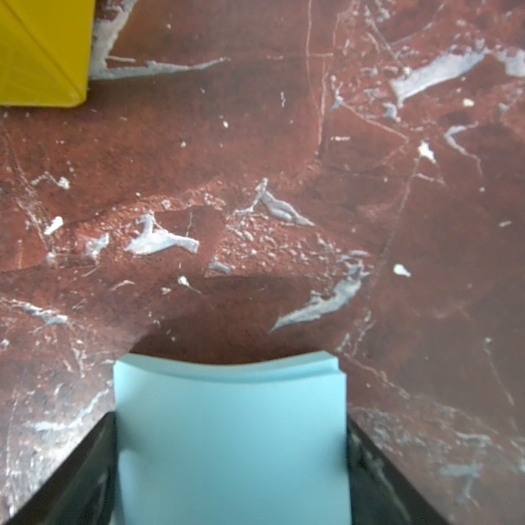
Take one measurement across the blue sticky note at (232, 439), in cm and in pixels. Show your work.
Physical span ≈ 6.5 cm
Edges: (117, 441), (345, 438)
Span in the image = √((345 − 117)² + (441 − 438)²) = 228 px
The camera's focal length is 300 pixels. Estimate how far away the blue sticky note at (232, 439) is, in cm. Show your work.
Distance from the camera = focal length × physical span / span in the image = 300 × 6.5 / 228 = 8.6 cm
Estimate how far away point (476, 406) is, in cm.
9.7
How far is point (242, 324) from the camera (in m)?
0.103
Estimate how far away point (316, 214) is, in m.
0.104
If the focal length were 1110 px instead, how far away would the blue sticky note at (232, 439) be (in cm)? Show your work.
Distance from the camera = focal length × physical span / span in the image = 1110 × 6.5 / 228 = 31.6 cm
